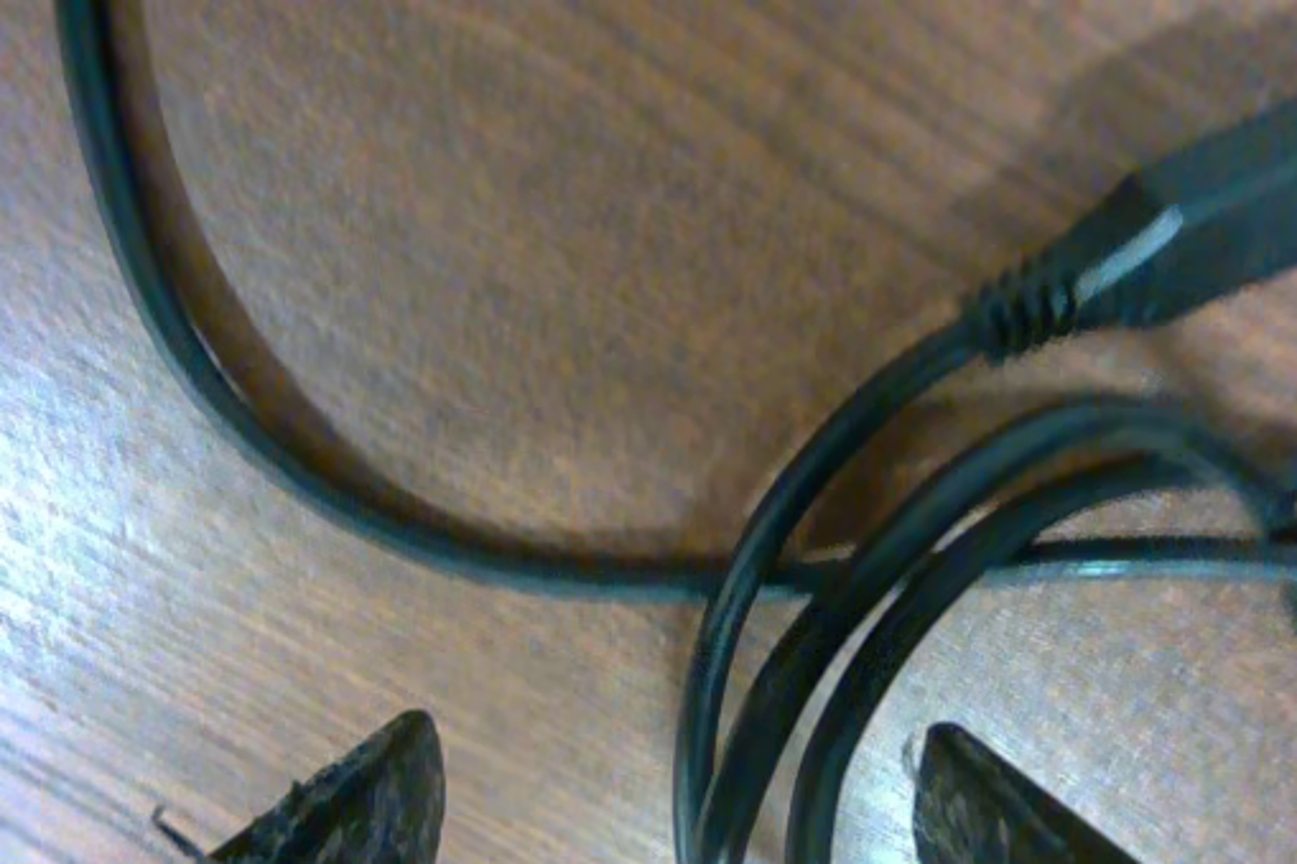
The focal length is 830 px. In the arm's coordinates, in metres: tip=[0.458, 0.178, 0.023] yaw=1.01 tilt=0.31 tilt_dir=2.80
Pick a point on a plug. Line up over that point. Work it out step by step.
Plug: at (1229, 212)
Where the gripper would land: (697, 673)
Error right in the image ≈ 0.063 m
Error up in the image ≈ 0.063 m
Image right, in the arm's axes = (cos(yaw), sin(yaw)) = (cos(1.01), sin(1.01)) = (0.532, 0.847)
Image up, in the arm's axes = (-sin(yaw), cos(yaw)) = (-0.847, 0.532)
Move = error right × image right + error up × image up = 0.063 × (0.532, 0.847) + 0.063 × (-0.847, 0.532) = (-0.020, 0.087) m
New position = tip + move = (0.458, 0.178) + (-0.020, 0.087) = (0.438, 0.265) m
Distance to move = √((-0.020)² + 0.087²) = 0.089 m
Lined up to begin with (within 0.02 m)? 0.089 ≥ 0.02, so no
